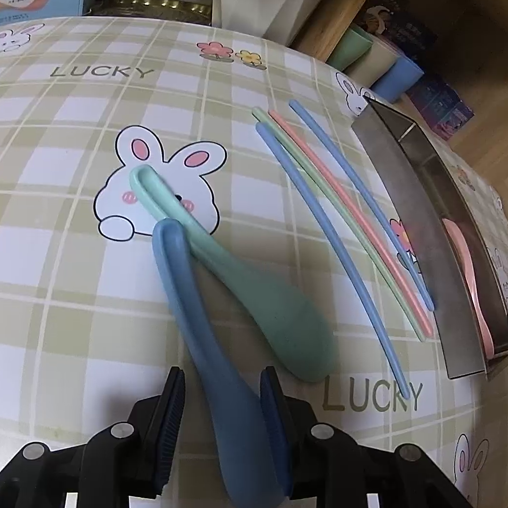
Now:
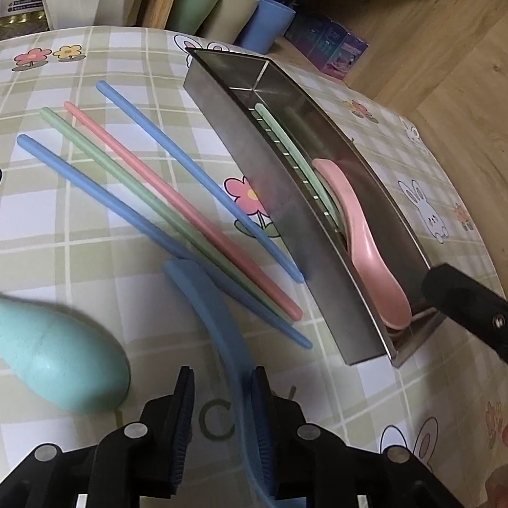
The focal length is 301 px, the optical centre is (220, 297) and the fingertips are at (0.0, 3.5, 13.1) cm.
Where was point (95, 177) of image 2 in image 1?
[311, 187]
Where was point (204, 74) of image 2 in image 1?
[380, 127]
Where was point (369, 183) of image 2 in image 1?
[476, 245]
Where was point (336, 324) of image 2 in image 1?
[451, 346]
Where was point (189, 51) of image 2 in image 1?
[367, 100]
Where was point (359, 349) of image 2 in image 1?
[463, 366]
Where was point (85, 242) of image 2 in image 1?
[309, 238]
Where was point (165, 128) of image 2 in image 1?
[348, 161]
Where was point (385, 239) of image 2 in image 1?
[481, 292]
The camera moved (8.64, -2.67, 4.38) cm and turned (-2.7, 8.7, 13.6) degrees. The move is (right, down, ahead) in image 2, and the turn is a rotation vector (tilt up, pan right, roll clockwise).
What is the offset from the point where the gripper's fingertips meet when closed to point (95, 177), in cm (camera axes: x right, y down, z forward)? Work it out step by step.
In image 1: (311, 187)
Lens distortion: too large to triangulate
Depth ≈ 15.8 cm
Right of the camera ≈ -7.4 cm
Down from the camera ≈ -7.1 cm
Offset = (right, down, depth) - fingertips = (-7.4, -7.1, 15.8) - (0.0, 3.5, 13.1) = (-7.4, -10.6, 2.7) cm
Between the fingers? no
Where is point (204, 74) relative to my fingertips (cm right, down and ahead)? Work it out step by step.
In image 1: (380, 127)
Lens distortion: too large to triangulate
Depth ≈ 19.0 cm
Right of the camera ≈ -1.3 cm
Down from the camera ≈ -17.6 cm
Offset = (right, down, depth) - fingertips = (-1.3, -17.6, 19.0) - (0.0, 3.5, 13.1) = (-1.3, -21.1, 5.9) cm
Between the fingers? no
